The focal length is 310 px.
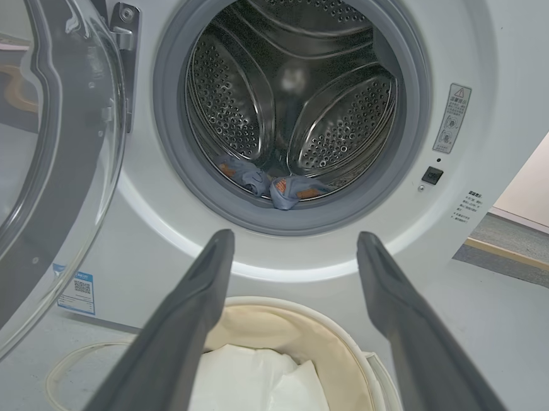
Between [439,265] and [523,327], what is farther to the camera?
[523,327]

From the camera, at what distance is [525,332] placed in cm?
91.1

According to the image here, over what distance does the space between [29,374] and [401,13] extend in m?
0.746

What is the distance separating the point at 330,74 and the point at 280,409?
63.5 cm

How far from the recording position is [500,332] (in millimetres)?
888

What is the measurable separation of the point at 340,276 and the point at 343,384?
16.5cm

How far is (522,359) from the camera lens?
0.810m

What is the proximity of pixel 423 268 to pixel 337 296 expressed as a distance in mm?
144

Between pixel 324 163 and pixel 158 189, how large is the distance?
0.445 m

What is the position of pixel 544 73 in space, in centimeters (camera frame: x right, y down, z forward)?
(29.2, -14.4, 29.9)

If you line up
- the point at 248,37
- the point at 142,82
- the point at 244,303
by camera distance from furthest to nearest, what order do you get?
the point at 248,37 > the point at 244,303 > the point at 142,82

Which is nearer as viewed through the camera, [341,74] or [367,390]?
[367,390]

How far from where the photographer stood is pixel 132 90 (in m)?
0.367

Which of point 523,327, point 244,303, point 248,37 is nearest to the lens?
point 244,303

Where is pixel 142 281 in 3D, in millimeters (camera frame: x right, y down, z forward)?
(-213, 123, 521)

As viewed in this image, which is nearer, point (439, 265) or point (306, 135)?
point (439, 265)

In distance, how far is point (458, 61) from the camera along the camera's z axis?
0.317 meters

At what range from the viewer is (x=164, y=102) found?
380 mm

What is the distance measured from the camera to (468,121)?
348mm

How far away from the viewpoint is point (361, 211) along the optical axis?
43.3 cm

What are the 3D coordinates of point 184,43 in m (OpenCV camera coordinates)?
(-0.096, -0.174, 0.339)

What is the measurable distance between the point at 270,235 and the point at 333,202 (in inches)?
4.30

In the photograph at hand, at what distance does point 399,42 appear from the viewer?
31.3 centimetres
